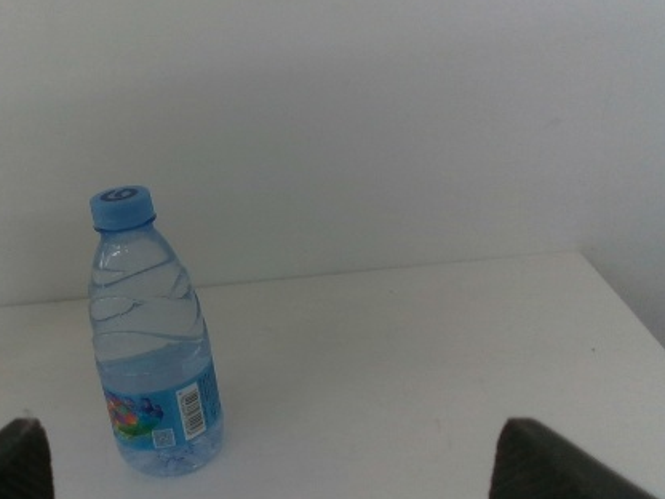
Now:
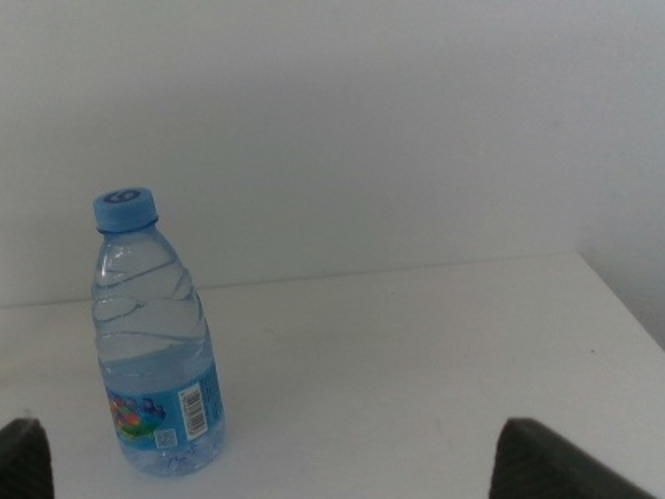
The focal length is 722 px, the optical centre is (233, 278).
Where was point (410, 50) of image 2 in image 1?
[409, 47]
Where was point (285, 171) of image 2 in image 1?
[283, 169]
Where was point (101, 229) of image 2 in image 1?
[98, 227]
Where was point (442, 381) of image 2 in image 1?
[441, 380]
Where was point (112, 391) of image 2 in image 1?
[109, 390]
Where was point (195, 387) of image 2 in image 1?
[193, 387]
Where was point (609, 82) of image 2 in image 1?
[609, 79]
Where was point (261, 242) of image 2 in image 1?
[259, 240]
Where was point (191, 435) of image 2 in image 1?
[188, 435]
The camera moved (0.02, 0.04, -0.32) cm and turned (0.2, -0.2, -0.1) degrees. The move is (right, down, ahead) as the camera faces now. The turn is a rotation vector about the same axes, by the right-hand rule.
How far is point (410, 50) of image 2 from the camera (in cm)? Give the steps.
Same point in image 1: (409, 47)
Lens distortion: small
Corrected for the turn = (409, 47) rotated by (-0.2, 0.2, 0.1) degrees = (412, 50)
Disparity in x = 412 - 410 = 2 px, too small to triangulate
Depth ≈ 55.9 cm
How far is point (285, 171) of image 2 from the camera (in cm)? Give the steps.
Same point in image 1: (283, 169)
Lens distortion: small
Corrected for the turn = (283, 169) rotated by (-0.2, 0.2, 0.1) degrees = (286, 172)
Disparity in x = 286 - 285 = 1 px, too small to triangulate
Depth ≈ 61.3 cm
